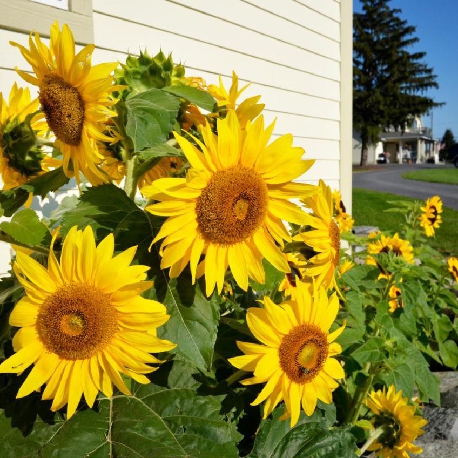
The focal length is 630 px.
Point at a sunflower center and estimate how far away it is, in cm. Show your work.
Pixel: (77, 322)
Edges: (37, 332), (116, 310)
Size in pixels = √((116 - 37)² + (332 - 310)²) = 82 px
Actual size ≈ 10.2 cm
Distance = focal length · actual size / size in pixels = 630 · 10.2 / 82 = 78.4 cm
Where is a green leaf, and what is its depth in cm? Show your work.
Pixel: (188, 321)
Edges: (163, 271), (207, 371)
Size in pixels = √((207 - 163)² + (371 - 271)²) = 109 px
Actual size ≈ 14.3 cm
Distance = focal length · actual size / size in pixels = 630 · 14.3 / 109 = 82.7 cm
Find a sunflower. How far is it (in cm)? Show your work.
Pixel: (84, 322)
Edges: (67, 416), (109, 234)
Size in pixels = √((109 - 67)² + (416 - 234)²) = 187 px
Actual size ≈ 22.9 cm
Distance = focal length · actual size / size in pixels = 630 · 22.9 / 187 = 77.1 cm
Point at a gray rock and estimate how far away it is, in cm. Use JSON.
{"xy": [453, 405], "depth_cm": 190.9}
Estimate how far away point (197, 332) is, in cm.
82.1
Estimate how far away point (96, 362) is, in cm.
78.6
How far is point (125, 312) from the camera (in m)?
0.780
